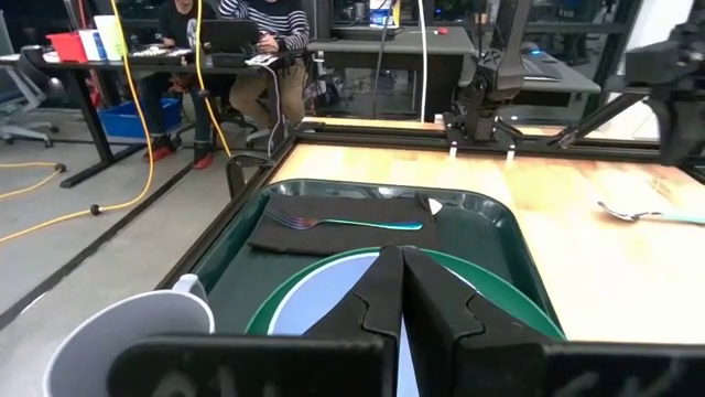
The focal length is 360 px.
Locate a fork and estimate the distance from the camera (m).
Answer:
(399, 226), 0.461 m

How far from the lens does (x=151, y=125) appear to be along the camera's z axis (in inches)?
93.60

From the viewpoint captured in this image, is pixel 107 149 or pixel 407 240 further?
pixel 107 149

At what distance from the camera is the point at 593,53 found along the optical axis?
3.04m

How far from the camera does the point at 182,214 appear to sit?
6.565ft

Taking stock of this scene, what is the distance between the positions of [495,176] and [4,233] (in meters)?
2.42

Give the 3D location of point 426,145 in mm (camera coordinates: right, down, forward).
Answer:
(142, -113, 710)

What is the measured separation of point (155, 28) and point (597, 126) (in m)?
2.73

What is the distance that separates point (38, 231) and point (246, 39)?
1.50 meters

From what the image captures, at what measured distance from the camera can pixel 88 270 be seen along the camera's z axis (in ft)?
5.24

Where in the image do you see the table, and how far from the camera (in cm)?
(165, 62), 183.0 cm

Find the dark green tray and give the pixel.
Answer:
(501, 215)

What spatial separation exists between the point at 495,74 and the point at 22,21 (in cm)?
418.5

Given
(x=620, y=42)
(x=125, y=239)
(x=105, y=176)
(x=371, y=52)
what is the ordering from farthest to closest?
(x=620, y=42) > (x=105, y=176) > (x=125, y=239) > (x=371, y=52)

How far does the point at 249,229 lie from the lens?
1.514 feet

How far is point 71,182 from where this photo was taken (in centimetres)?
228.7

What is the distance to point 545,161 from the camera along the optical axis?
0.66 metres

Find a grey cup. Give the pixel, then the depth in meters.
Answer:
(126, 330), 0.236 meters

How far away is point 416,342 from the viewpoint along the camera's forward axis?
0.08 metres

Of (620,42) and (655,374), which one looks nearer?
(655,374)

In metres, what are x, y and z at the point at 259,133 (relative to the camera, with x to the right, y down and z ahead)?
(-0.740, -0.521, 2.745)
